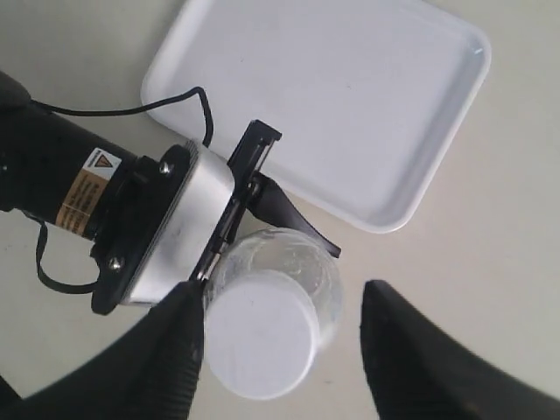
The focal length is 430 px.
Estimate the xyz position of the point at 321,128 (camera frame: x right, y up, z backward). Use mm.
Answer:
(38, 58, -379)

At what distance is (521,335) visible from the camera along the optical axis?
355mm

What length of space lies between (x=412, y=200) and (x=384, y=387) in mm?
280

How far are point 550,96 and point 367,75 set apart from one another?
0.155 meters

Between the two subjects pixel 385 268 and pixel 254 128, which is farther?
pixel 385 268

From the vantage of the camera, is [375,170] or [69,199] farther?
[375,170]

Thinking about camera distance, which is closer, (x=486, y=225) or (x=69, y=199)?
(x=69, y=199)

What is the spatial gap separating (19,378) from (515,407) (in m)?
0.439

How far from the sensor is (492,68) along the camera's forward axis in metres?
0.374

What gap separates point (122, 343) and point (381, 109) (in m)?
0.332

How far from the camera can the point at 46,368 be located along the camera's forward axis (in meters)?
0.385

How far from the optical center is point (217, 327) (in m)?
0.145

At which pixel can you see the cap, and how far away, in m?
(260, 332), 0.143 m

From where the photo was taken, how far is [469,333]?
0.358 meters

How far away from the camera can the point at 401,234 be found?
367mm

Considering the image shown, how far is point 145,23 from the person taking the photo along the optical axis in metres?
0.402

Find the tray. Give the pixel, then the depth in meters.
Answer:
(324, 97), 0.381 meters

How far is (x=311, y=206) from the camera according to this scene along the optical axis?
1.229 feet

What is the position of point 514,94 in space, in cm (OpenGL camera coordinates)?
(20.0, 8.4, -37.1)
